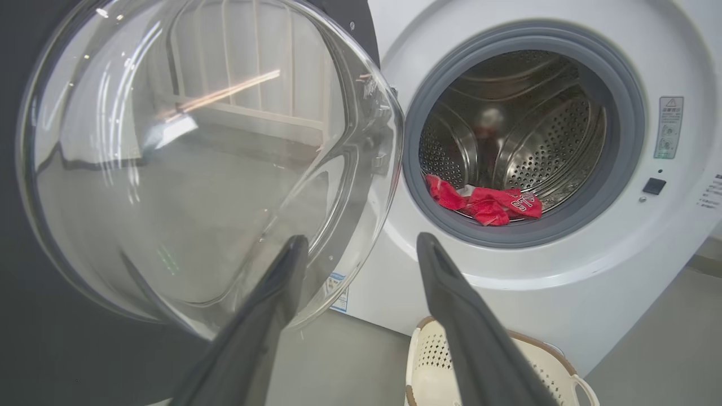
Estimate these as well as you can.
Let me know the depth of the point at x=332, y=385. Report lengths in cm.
53.5 cm
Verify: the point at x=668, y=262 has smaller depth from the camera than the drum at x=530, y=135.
yes
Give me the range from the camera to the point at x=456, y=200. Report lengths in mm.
550 mm
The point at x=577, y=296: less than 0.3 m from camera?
no
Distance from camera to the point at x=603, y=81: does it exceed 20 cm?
yes
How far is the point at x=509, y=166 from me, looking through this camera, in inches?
27.7 in
